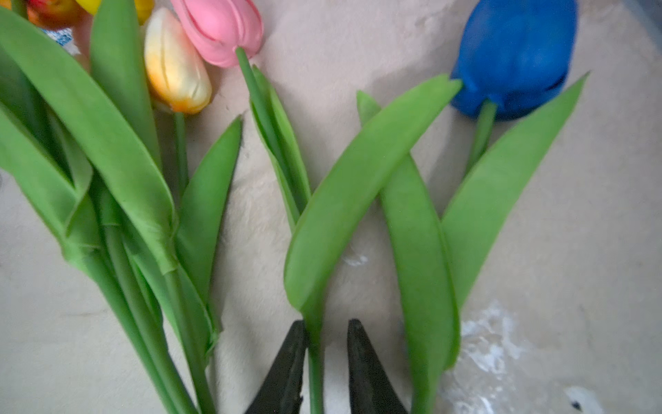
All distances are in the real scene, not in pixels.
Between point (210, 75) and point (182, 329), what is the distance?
0.402 ft

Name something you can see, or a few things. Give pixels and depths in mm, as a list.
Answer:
- blue tulip (512, 53): 75 mm

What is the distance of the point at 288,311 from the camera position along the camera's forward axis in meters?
0.107

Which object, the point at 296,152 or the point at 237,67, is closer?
the point at 296,152

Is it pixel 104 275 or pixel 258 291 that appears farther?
pixel 258 291

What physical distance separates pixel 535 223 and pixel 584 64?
6.2 cm

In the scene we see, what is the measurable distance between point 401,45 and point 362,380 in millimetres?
128

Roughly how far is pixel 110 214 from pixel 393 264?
11.4 cm

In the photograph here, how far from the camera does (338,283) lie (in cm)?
10.4

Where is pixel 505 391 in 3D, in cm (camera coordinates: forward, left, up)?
(8.5, -6.5, -6.4)

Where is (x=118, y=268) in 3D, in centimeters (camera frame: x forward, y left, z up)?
(8.8, 7.9, -2.3)

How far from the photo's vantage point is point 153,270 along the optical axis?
0.098 metres

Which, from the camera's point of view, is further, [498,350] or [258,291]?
[258,291]

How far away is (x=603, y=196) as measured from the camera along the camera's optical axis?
0.085 metres

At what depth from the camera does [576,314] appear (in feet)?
0.271

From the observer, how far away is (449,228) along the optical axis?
0.081m

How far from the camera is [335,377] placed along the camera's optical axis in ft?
0.326

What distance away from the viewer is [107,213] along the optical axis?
0.089 m
